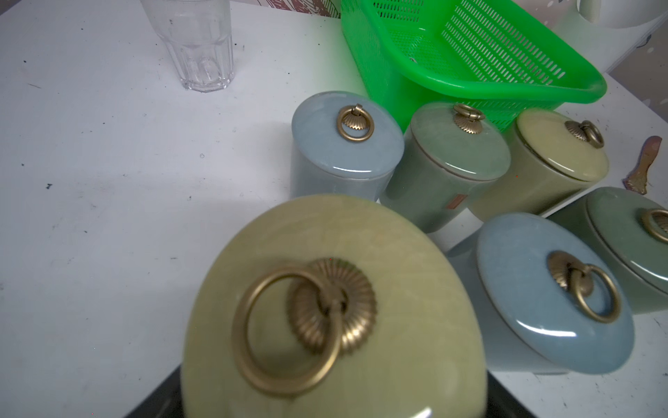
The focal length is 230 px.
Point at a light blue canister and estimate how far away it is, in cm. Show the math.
Location: (346, 134)
Edges: (293, 144), (403, 148)
Size in pixels = √((403 − 293)² + (148 − 144)²) = 110 px
Physical size ≈ 7.3 cm
Distance = focal length × physical size / size in pixels = 230 × 7.3 / 110 = 15.3 cm
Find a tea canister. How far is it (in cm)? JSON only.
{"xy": [550, 305], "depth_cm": 10.8}
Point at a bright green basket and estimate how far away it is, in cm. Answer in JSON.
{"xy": [471, 53], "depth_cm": 40.1}
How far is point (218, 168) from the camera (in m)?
0.23
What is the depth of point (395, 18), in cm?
45.8
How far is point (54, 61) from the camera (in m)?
0.27
